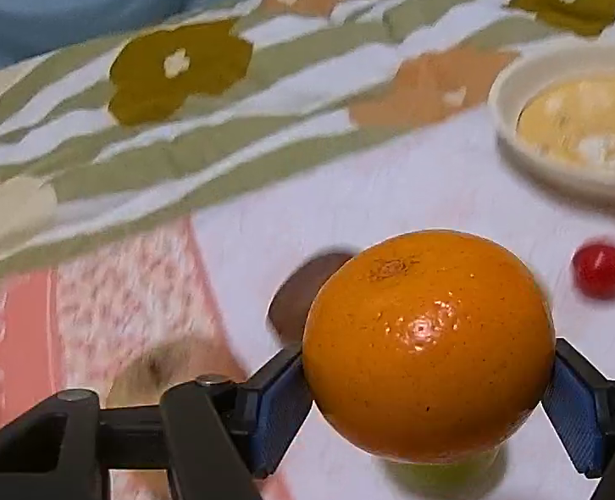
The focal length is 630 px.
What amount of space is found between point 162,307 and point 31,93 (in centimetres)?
88.6

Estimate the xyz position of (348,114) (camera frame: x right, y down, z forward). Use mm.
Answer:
(54, -184, 851)

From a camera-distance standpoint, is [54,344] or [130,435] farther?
[54,344]

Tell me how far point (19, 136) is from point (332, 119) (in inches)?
22.60

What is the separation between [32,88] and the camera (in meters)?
1.096

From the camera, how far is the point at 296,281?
332 millimetres

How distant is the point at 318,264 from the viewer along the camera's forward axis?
335mm

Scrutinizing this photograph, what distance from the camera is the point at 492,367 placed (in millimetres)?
118

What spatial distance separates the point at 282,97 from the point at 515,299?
824 mm

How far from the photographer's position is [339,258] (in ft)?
1.104

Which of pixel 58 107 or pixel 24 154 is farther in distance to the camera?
pixel 58 107

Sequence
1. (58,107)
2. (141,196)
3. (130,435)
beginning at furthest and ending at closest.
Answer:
(58,107)
(141,196)
(130,435)

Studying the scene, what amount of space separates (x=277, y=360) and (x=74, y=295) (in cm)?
32.2

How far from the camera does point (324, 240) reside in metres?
0.402

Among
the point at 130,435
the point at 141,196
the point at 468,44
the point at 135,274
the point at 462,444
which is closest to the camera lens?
the point at 130,435

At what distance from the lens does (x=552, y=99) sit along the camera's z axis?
45.1cm

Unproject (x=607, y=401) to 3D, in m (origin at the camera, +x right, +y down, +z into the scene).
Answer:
(0.052, 0.028, 0.101)

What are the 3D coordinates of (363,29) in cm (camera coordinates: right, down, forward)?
(8.2, -35.0, 96.1)

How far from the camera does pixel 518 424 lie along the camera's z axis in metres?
0.125

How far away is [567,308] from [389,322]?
0.226m

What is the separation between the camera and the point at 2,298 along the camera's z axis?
1.388 feet

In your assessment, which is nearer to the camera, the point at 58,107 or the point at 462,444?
the point at 462,444

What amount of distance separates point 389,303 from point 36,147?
0.983m
